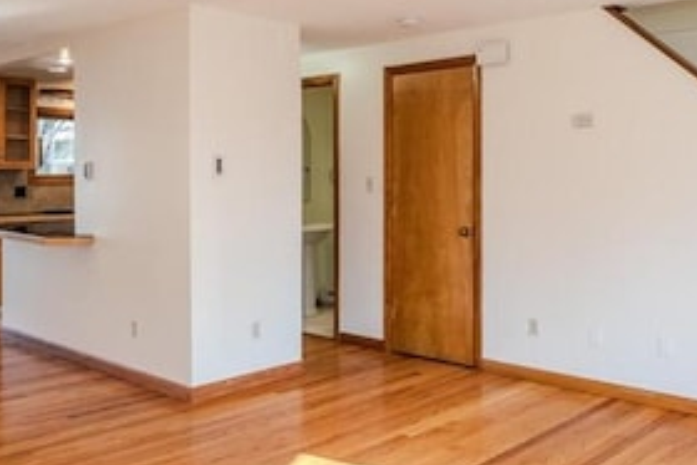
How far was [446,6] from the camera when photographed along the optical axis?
15.2 feet

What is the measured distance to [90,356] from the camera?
18.0 ft

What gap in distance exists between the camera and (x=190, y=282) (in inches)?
185

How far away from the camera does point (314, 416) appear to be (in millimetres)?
4504

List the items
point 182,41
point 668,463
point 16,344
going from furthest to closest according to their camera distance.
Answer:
point 16,344
point 182,41
point 668,463

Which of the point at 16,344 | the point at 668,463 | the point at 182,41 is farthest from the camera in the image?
the point at 16,344

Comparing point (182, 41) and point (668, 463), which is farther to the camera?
point (182, 41)

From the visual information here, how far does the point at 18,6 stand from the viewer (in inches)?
174

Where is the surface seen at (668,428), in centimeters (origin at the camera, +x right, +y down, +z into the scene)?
(166, 101, 439)

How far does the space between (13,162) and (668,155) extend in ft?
19.1

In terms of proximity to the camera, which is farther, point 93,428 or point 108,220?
point 108,220

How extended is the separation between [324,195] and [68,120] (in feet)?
9.13

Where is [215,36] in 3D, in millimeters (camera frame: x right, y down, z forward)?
(-806, -1190, 4718)

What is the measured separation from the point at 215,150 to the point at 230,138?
5.8 inches

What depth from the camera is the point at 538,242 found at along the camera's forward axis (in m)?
5.24

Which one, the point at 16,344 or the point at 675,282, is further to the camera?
the point at 16,344

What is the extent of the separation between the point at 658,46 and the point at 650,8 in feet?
2.71

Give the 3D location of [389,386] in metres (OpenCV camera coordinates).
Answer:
(0.25, 0.95, 5.14)

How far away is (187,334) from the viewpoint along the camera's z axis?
4.71 meters

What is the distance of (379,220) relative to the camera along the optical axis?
609 centimetres

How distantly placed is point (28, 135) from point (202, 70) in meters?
3.77

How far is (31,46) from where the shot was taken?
19.0 feet

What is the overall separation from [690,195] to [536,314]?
1228 mm
